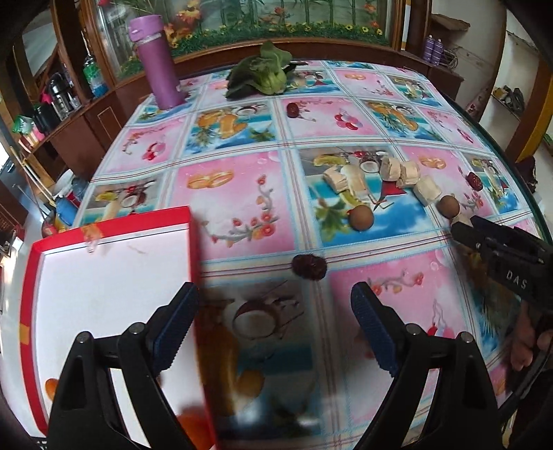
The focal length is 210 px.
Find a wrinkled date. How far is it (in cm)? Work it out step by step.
Location: (308, 267)
Edge pixels: (291, 262), (326, 270)
Size in the image = √((326 − 291)² + (270 − 262)²) = 36 px
Actual size ≈ 2.7 cm
Distance from the camera = focal length × actual size / size in the image = 210 × 2.7 / 36 = 15.8 cm
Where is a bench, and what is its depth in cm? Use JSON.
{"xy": [242, 194], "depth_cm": 20.5}
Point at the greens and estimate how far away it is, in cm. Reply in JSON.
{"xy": [261, 74], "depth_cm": 28.4}
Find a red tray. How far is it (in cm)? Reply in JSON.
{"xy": [111, 225], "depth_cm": 16.1}
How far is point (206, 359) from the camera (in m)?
0.127
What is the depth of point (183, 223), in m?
0.176
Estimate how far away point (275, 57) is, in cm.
27.4
